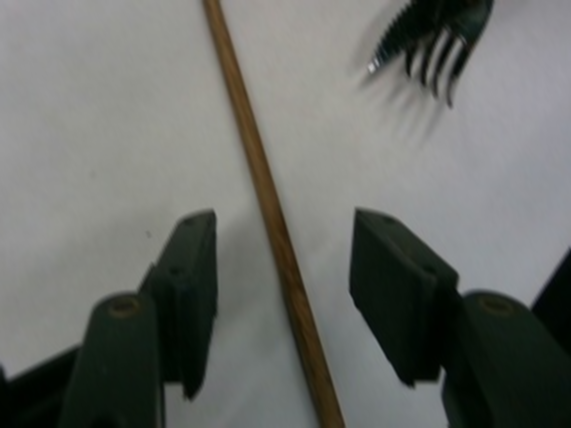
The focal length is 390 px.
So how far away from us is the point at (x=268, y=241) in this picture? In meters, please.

0.128

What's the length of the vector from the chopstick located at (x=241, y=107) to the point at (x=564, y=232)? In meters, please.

0.129

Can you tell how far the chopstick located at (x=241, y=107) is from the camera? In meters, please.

0.130

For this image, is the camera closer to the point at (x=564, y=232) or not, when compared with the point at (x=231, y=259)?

No

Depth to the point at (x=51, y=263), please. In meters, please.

0.112

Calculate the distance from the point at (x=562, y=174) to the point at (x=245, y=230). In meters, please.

0.124

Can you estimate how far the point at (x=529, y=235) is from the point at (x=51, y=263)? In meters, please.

0.166

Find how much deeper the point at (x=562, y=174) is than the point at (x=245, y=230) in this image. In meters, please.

0.030

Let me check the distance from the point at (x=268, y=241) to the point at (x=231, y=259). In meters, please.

0.014

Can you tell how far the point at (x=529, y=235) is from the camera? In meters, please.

0.150

